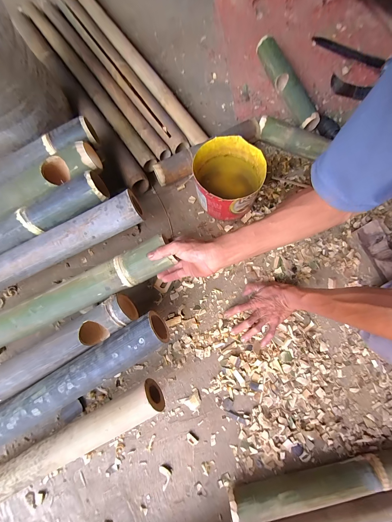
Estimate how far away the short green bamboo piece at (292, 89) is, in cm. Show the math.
Opposite edges: (261, 38), (313, 130)
Real size ≈ 27.0 cm
Size in pixels = √((313 − 261)² + (130 − 38)²) = 106 px
Focal length ≈ 220 px
Distance from the camera = focal length × real size / size in pixels = 220 × 27.0 / 106 = 56.0 cm
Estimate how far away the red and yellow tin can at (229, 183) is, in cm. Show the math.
Opposite edges: (229, 136), (229, 221)
Real size ≈ 19.6 cm
Size in pixels = 221 − 136 = 85 px
Distance from the camera = focal length × real size / size in pixels = 220 × 19.6 / 85 = 50.7 cm
